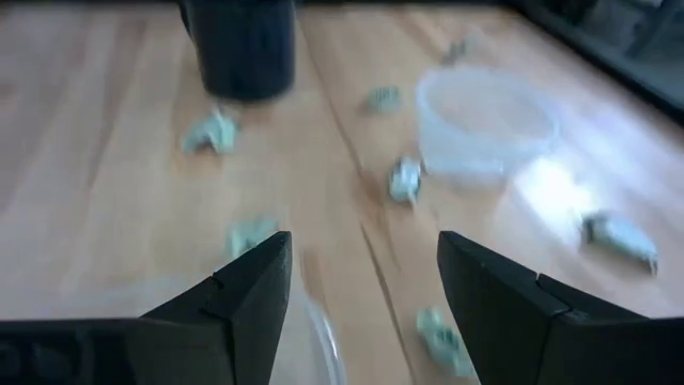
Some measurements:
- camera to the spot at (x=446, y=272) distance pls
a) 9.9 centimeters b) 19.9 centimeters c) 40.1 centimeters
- a)
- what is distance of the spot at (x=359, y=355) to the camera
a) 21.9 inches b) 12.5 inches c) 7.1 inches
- c)
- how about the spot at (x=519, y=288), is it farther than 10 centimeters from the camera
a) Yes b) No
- b)
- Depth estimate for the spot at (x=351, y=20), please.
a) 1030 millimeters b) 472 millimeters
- b)
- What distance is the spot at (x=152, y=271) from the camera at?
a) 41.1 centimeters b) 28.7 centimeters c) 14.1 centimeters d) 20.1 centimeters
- d)
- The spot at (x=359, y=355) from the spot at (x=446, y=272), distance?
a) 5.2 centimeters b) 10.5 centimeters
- b)
